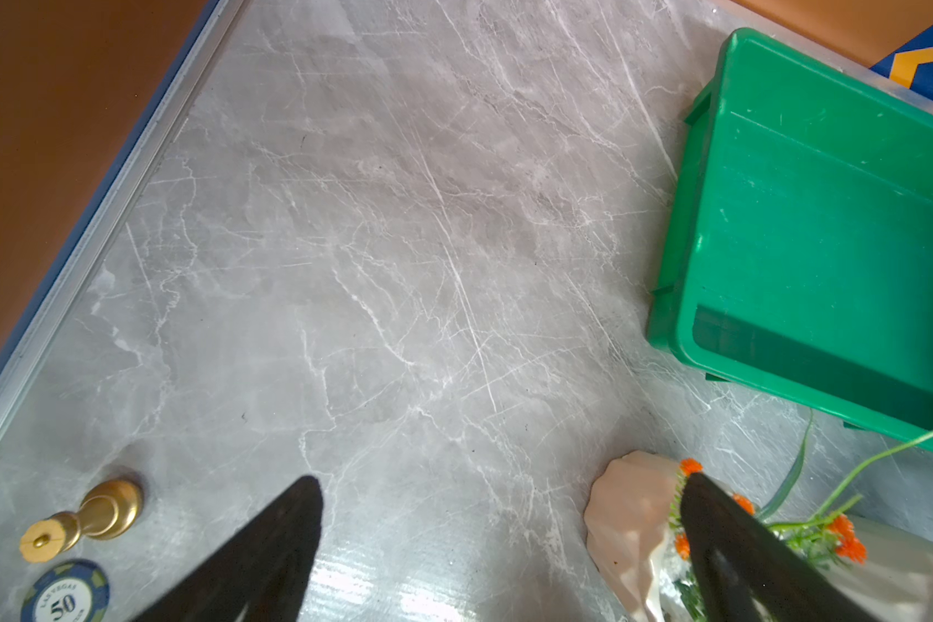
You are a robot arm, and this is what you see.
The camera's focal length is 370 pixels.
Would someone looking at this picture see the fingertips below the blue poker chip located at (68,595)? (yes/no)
No.

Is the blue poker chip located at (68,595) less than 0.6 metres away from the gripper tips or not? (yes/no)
Yes

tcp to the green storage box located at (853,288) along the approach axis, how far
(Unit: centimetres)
About 23.0 centimetres, forward only.

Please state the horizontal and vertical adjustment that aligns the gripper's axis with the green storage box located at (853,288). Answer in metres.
The in-plane displacement from the gripper axis to the green storage box located at (853,288) amounts to 0.308 metres right and 0.064 metres down.

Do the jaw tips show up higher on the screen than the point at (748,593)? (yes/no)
Yes.

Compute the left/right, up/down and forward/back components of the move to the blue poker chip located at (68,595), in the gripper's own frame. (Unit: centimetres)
The fingertips will meet the blue poker chip located at (68,595) after a gripper-frame move of 24.0 centimetres left, 14.7 centimetres down and 4.8 centimetres forward.

